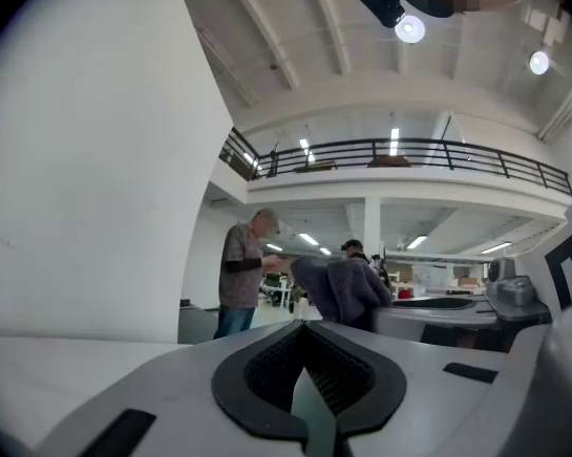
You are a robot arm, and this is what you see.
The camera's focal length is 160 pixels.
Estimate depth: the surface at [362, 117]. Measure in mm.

Around 3037 mm.

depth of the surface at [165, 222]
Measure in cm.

Around 64.2 cm.

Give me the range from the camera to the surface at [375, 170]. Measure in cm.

That's 209.0 cm.

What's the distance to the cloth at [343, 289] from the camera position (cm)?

Maybe 10.5 cm.

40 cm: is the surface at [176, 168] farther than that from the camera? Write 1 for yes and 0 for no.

1

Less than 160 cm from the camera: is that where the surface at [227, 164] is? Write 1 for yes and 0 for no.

0

